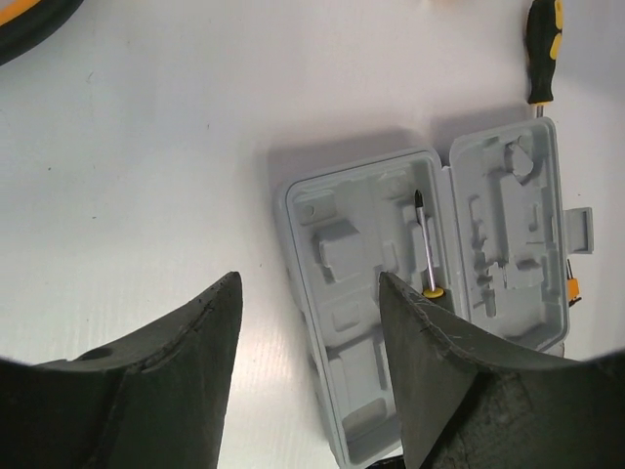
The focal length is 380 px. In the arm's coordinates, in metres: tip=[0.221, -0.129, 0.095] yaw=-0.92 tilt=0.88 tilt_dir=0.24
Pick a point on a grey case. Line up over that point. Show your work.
Grey case: at (502, 234)
Where the gripper would land: (247, 255)
Gap right in the picture ≈ 0.207 m
Gap up in the picture ≈ 0.004 m
Picture right, in the arm's axes = (cos(yaw), sin(yaw)) = (cos(-0.92), sin(-0.92)) = (0.606, -0.796)
Picture up, in the arm's axes = (-sin(yaw), cos(yaw)) = (0.796, 0.606)
Move = gap right * picture right + gap up * picture up = 0.207 * (0.606, -0.796) + 0.004 * (0.796, 0.606) = (0.129, -0.162) m
Goal = tip + move = (0.221, -0.129) + (0.129, -0.162) = (0.350, -0.291) m
Distance to move = sqrt(0.129^2 + (-0.162)^2) = 0.207 m
Lined up to begin with (within 0.02 m)? 0.207 >= 0.02, so no
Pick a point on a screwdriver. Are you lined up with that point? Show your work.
Screwdriver: at (545, 20)
Where the gripper would land: (247, 255)
Gap right in the picture ≈ 0.238 m
Gap up in the picture ≈ 0.174 m
Picture right, in the arm's axes = (cos(yaw), sin(yaw)) = (cos(-0.92), sin(-0.92)) = (0.606, -0.796)
Picture up, in the arm's axes = (-sin(yaw), cos(yaw)) = (0.796, 0.606)
Move = gap right * picture right + gap up * picture up = 0.238 * (0.606, -0.796) + 0.174 * (0.796, 0.606) = (0.283, -0.084) m
Goal = tip + move = (0.221, -0.129) + (0.283, -0.084) = (0.504, -0.213) m
Distance to move = sqrt(0.283^2 + (-0.084)^2) = 0.295 m
Lined up (within 0.02 m)? 0.295 >= 0.02, so no
